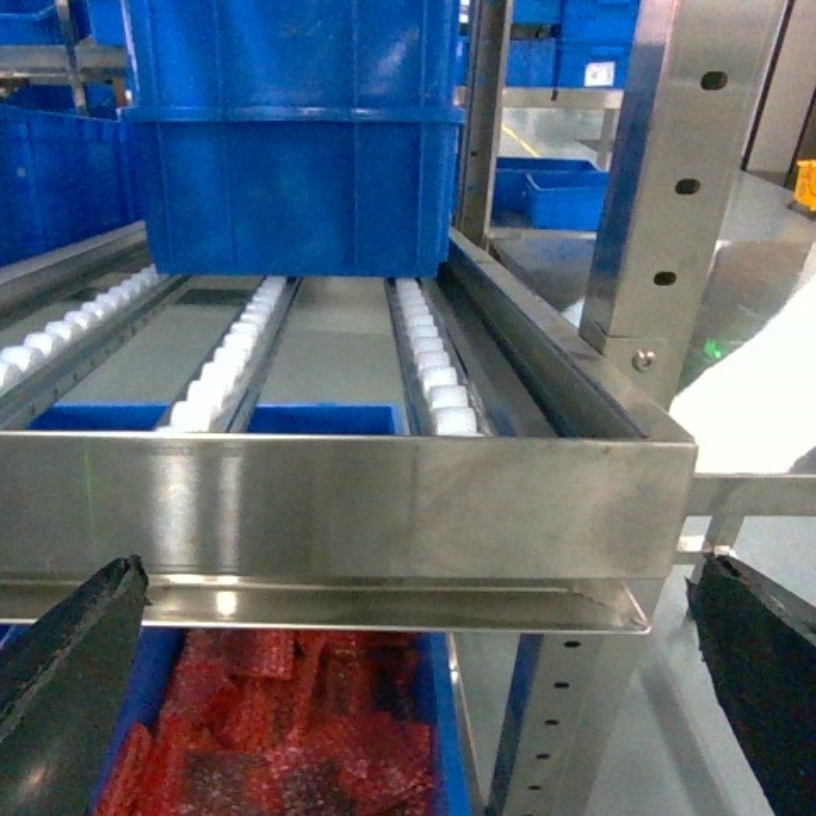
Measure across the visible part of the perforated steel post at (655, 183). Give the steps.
Actual size ≈ 6.1 cm
Edges: (612, 171), (728, 205)
Apparent size = √((728 − 612)² + (205 − 171)²) = 121 px
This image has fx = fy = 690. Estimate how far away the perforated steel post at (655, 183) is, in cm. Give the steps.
Distance = focal length × actual size / apparent size = 690 × 6.1 / 121 = 34.8 cm
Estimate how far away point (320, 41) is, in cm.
65.2
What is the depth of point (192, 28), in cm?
65.7
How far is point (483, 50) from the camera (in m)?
0.890
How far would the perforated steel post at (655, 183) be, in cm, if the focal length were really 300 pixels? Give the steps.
Distance = focal length × actual size / apparent size = 300 × 6.1 / 121 = 15.1 cm
